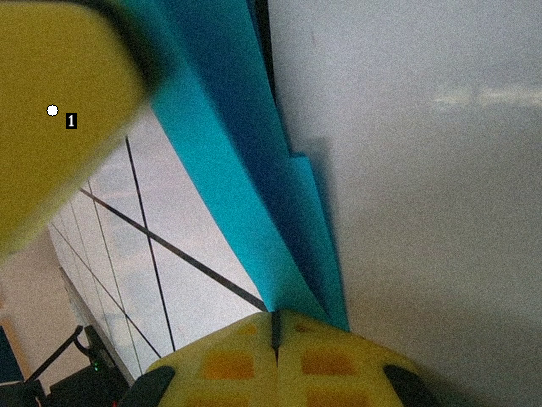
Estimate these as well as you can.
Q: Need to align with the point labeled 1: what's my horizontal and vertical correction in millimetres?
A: 29 millimeters to the left, 65 millimeters up
